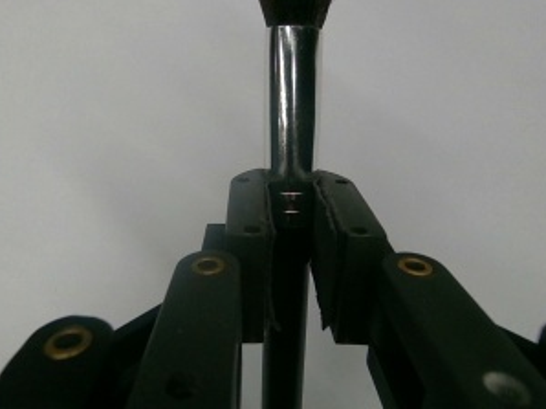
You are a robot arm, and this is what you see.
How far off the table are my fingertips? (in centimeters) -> 6.2 centimetres.
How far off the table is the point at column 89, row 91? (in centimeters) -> 0.0 centimetres.
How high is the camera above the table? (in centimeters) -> 16.9 centimetres.
